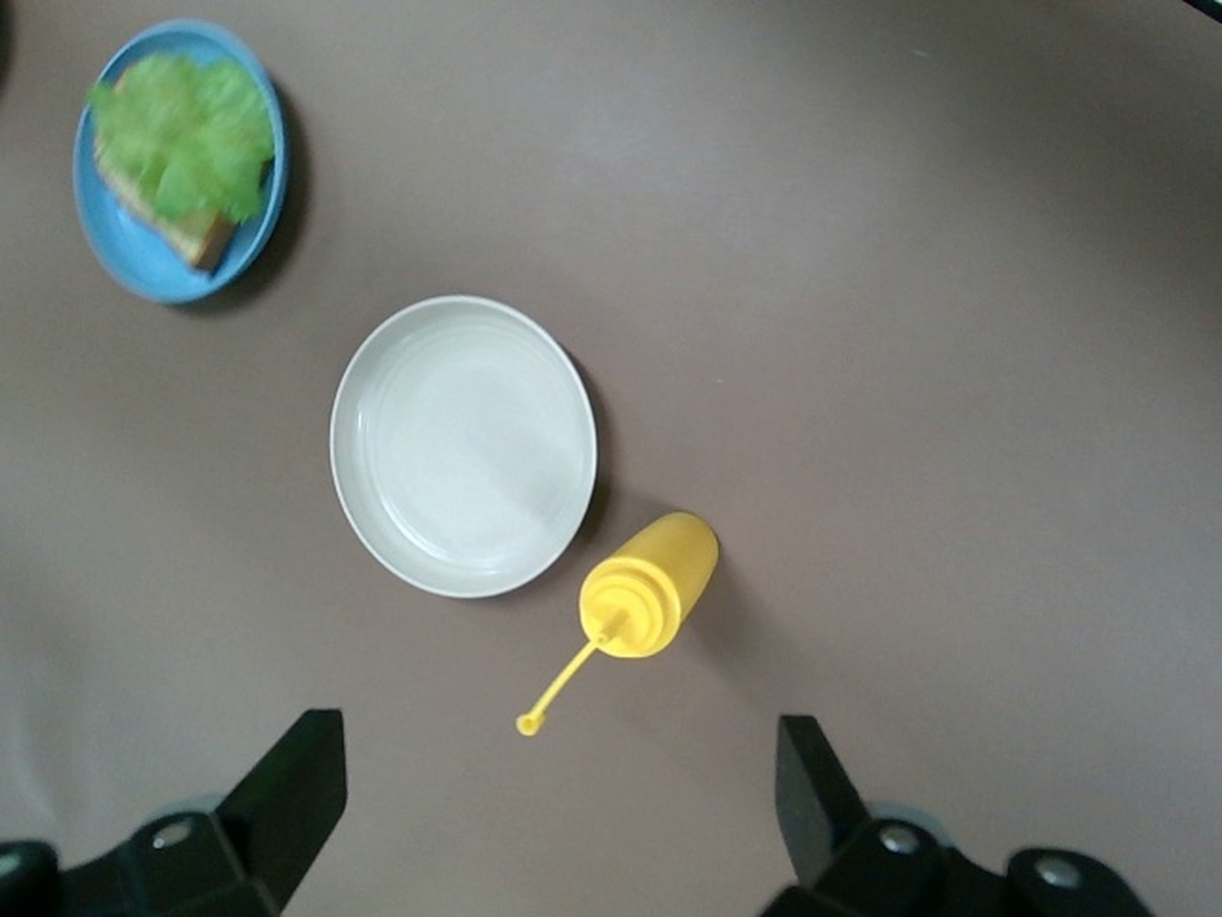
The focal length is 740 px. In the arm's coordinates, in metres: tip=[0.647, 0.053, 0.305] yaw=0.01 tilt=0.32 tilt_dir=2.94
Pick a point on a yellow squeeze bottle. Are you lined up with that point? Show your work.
Yellow squeeze bottle: pixel (650, 585)
Where the gripper would land: (747, 532)
Gap right in the image ~ -0.024 m
Gap up in the image ~ -0.004 m
Image right, in the arm's axes = (cos(yaw), sin(yaw)) = (cos(0.01), sin(0.01)) = (1.000, 0.010)
Image up, in the arm's axes = (-sin(yaw), cos(yaw)) = (-0.010, 1.000)
Move = gap right * image right + gap up * image up = -0.024 * (1.000, 0.010) + (-0.004) * (-0.010, 1.000) = (-0.024, -0.004) m
New position = tip + move = (0.647, 0.053) + (-0.024, -0.004) = (0.623, 0.049) m
Length of the move = sqrt((-0.024)**2 + (-0.004)**2) = 0.024 m
Lined up (within 0.02 m)? 0.024 >= 0.02, so no
